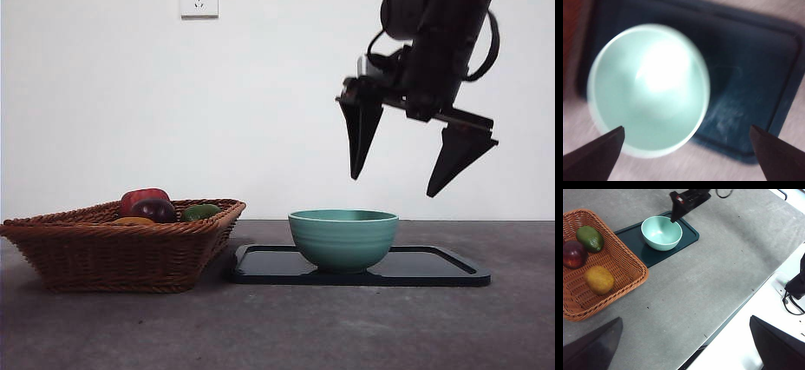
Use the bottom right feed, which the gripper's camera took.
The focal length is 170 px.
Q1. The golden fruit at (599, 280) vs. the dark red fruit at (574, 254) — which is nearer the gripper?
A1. The golden fruit sits closer.

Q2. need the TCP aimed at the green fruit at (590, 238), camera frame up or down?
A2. Up in the wrist-cam view.

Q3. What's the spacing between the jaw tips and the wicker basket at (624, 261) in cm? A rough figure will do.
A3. That's about 37 centimetres.

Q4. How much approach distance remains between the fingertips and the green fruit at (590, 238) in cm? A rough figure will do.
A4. 34 centimetres more.

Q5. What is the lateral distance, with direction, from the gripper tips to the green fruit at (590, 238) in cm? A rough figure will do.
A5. 24 centimetres to the left or so.

